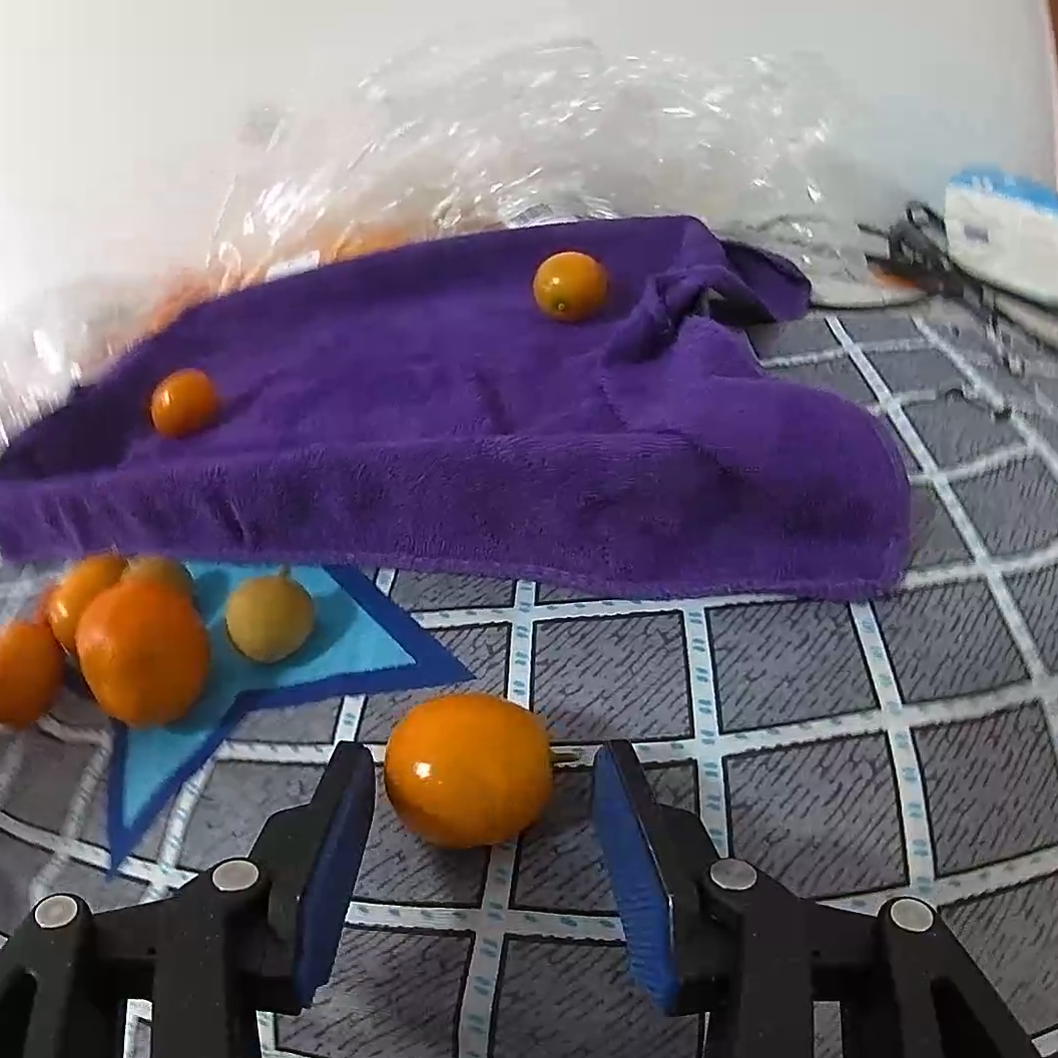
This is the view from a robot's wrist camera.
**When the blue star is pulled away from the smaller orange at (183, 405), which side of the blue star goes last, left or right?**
left

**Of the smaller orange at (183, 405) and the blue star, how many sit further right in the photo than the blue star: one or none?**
none

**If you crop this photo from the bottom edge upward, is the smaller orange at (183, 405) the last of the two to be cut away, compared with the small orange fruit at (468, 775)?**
yes

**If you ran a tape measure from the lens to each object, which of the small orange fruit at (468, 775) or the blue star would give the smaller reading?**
the small orange fruit

